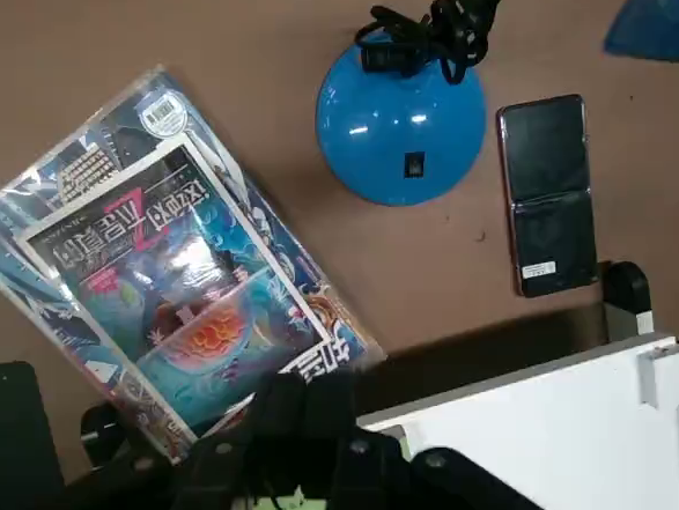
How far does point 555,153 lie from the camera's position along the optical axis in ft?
1.26

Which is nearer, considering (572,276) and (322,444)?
(322,444)

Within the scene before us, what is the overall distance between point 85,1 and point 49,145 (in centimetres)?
11.1

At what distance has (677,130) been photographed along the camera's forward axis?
0.40 meters

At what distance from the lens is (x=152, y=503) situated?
0.302ft

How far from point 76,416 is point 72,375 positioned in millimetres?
39

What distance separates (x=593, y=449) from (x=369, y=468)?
29.7 centimetres

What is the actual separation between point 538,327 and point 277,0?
36.2cm

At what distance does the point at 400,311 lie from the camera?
40.2cm

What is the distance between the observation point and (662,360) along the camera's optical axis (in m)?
0.29

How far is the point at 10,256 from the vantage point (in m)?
0.35

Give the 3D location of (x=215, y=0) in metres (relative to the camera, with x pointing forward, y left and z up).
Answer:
(0.340, 0.095, 0.195)

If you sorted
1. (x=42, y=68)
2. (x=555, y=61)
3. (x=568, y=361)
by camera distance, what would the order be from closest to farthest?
(x=568, y=361)
(x=42, y=68)
(x=555, y=61)

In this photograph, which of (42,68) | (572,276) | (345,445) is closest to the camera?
(345,445)

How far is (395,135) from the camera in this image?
0.37 metres

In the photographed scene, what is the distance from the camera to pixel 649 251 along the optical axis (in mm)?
416

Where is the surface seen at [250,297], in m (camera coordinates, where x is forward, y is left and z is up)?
(0.369, 0.074, -0.035)

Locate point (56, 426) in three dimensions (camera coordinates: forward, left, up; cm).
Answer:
(38.7, 25.0, -15.1)

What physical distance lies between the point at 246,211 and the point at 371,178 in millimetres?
105

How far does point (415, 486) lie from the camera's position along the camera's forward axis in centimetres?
9.2

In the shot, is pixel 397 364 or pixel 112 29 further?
pixel 397 364

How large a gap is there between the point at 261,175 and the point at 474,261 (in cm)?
20.1

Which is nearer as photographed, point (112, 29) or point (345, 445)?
point (345, 445)
